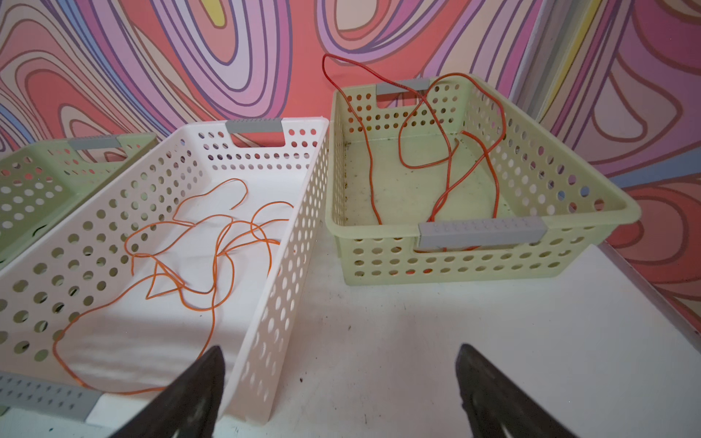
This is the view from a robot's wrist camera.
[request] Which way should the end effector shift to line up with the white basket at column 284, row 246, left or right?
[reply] The white basket at column 284, row 246? left.
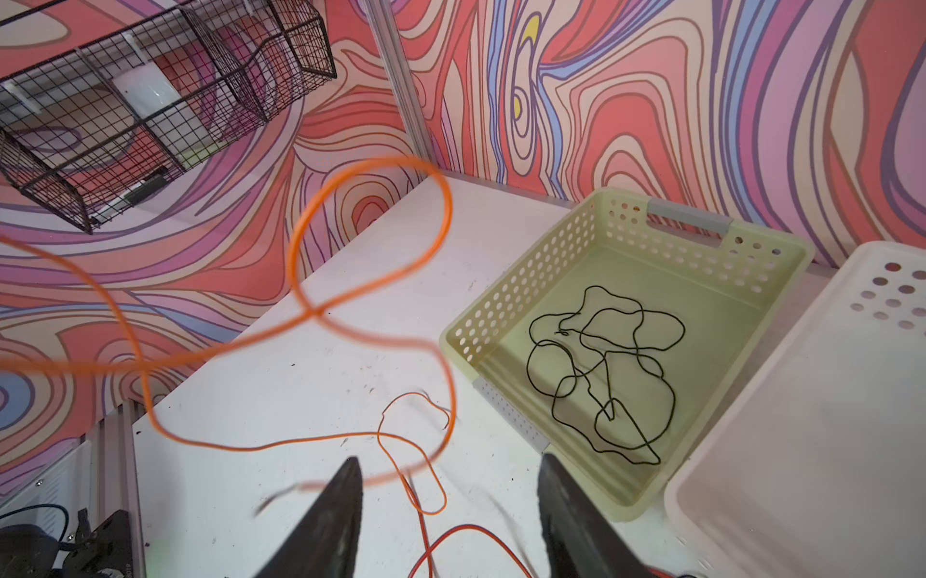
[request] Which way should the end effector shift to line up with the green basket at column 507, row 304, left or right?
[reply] The green basket at column 507, row 304? right.
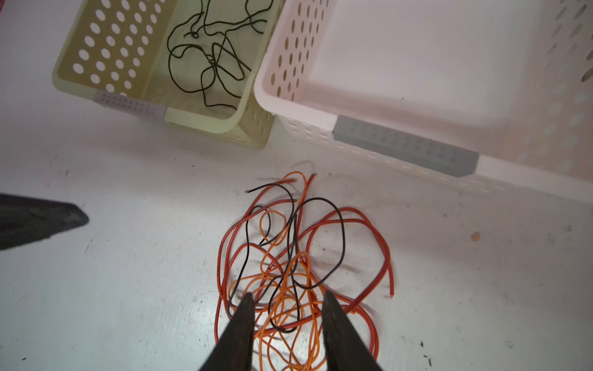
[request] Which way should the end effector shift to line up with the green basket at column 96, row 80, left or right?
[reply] The green basket at column 96, row 80? left.
